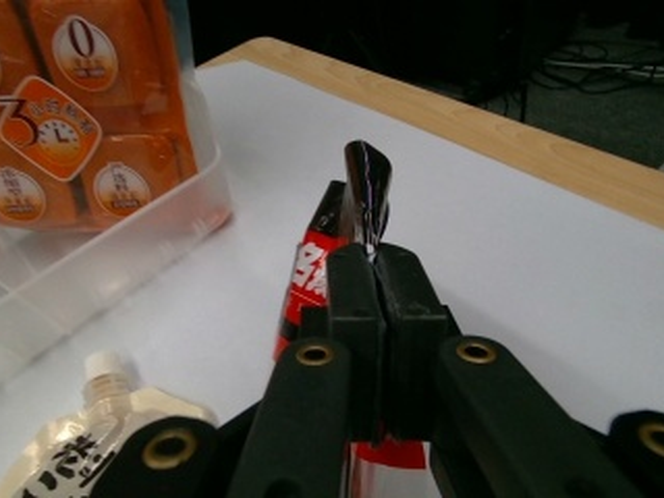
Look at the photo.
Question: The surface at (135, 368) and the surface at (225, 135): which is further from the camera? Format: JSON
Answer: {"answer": "surface at (225, 135)"}

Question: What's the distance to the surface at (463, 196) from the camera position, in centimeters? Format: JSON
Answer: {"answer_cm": 29.7}

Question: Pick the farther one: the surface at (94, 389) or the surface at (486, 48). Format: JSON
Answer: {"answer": "surface at (486, 48)"}

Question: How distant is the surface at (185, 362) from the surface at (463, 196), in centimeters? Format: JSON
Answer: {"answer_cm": 19.9}

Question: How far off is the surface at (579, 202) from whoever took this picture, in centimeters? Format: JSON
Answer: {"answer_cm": 27.7}

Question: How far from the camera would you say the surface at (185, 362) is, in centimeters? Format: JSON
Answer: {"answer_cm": 24.4}

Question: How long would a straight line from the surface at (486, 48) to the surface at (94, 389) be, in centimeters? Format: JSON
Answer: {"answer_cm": 156.0}

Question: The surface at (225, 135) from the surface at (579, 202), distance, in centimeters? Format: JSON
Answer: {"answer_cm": 28.2}

